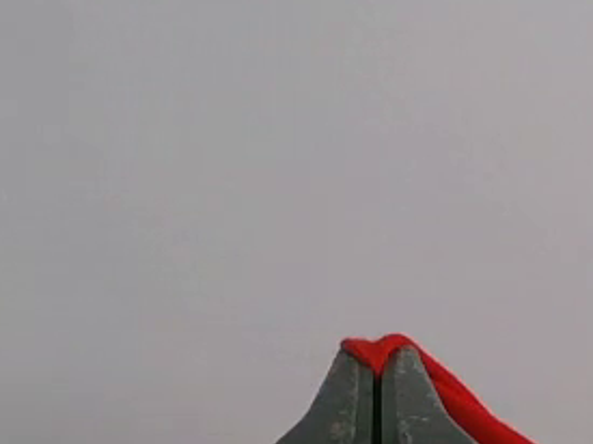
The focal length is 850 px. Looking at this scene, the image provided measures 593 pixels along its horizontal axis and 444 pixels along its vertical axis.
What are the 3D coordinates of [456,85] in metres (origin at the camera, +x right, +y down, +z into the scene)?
(0.074, -0.063, 0.385)

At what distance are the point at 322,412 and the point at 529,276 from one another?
0.993 ft

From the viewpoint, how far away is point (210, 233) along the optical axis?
0.388 metres

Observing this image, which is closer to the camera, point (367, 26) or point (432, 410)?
point (432, 410)

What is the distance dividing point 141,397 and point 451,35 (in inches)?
8.62

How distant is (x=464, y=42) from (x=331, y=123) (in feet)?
0.236

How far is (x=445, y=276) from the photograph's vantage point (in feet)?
1.285

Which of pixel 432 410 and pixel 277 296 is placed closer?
pixel 432 410

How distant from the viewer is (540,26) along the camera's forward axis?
384 mm

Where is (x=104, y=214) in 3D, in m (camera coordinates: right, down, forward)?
(-0.084, -0.003, 0.386)

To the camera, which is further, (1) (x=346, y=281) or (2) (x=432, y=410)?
(1) (x=346, y=281)

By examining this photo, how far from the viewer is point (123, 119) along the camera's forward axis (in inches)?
15.08

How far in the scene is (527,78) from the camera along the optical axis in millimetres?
385

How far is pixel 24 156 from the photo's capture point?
384mm

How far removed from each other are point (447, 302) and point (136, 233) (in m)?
0.146

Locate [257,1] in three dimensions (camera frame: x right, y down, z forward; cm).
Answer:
(-1.6, -9.7, 38.1)

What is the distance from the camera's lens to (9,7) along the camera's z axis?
14.90 inches

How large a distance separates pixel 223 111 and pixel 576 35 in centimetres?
16.6

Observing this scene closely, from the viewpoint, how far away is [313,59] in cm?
38.3

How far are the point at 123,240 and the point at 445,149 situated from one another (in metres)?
0.151

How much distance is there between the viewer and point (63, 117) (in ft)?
1.255
